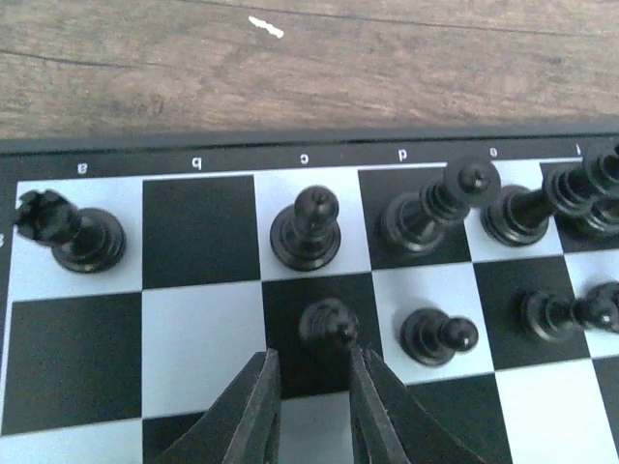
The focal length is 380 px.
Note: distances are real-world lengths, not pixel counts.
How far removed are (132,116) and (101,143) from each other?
2.6cm

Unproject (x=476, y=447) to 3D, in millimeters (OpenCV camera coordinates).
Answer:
(44, 57, 100)

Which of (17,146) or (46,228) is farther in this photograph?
(17,146)

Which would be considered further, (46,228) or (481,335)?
(481,335)

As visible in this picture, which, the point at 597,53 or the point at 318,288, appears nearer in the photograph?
the point at 318,288

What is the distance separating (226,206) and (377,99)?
7.5 cm

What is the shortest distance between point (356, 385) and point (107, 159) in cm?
9.1

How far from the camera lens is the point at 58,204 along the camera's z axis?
77mm

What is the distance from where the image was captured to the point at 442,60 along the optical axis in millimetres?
153

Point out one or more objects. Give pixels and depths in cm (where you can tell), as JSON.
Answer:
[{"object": "board", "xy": [201, 233], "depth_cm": 10.6}, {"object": "pawn", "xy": [329, 324]}]

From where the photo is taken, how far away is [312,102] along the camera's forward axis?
5.53 inches

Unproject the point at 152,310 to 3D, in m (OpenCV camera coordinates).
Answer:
(-0.042, 0.020, 0.099)

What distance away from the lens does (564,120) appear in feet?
0.504

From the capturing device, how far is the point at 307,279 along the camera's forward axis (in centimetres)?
10.6

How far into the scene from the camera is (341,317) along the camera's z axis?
0.086 m

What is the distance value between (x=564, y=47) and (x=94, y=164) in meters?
0.191

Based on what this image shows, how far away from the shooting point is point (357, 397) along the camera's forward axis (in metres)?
0.083

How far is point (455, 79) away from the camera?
15.2 centimetres
